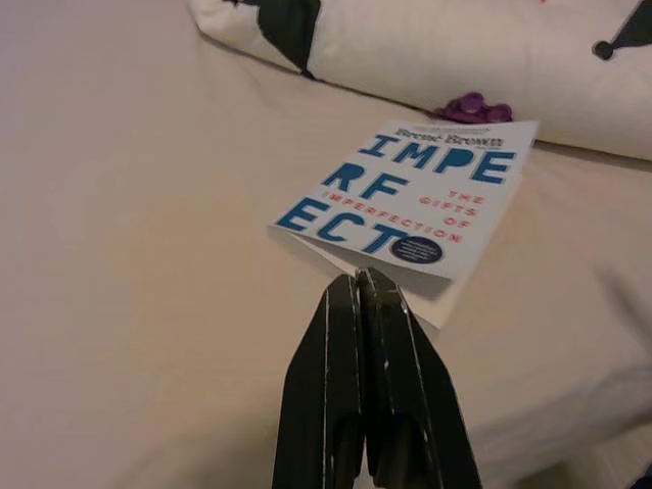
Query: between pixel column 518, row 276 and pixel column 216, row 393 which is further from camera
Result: pixel column 518, row 276
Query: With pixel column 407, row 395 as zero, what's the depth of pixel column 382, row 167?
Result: approximately 11.2 in
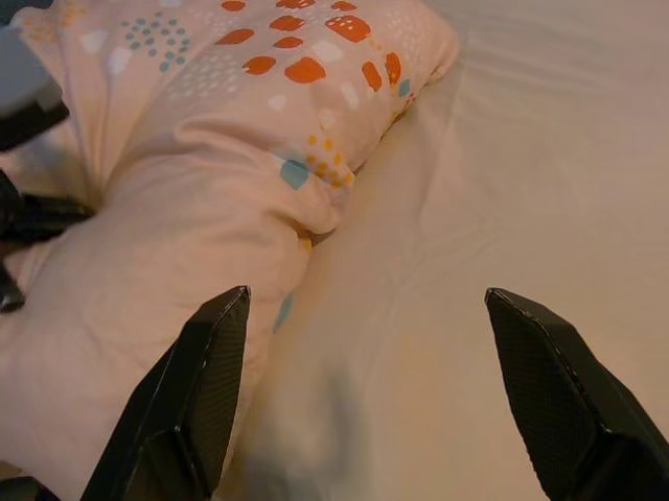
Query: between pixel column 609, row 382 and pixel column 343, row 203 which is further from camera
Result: pixel column 343, row 203
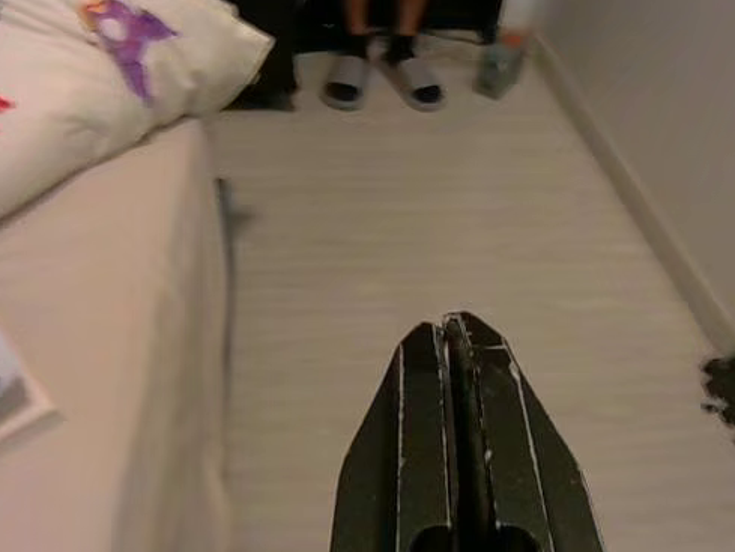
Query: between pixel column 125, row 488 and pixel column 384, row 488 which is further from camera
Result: pixel column 125, row 488
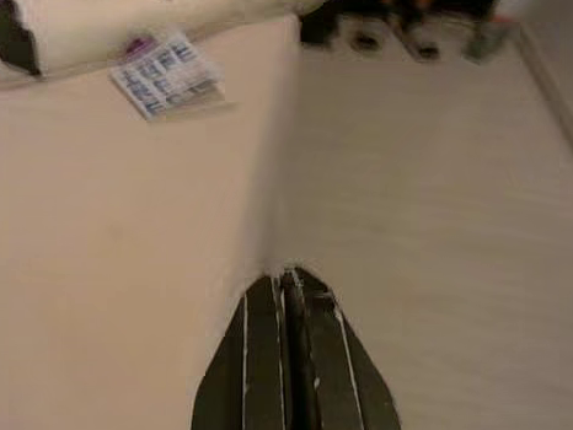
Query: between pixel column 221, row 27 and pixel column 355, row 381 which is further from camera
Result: pixel column 221, row 27
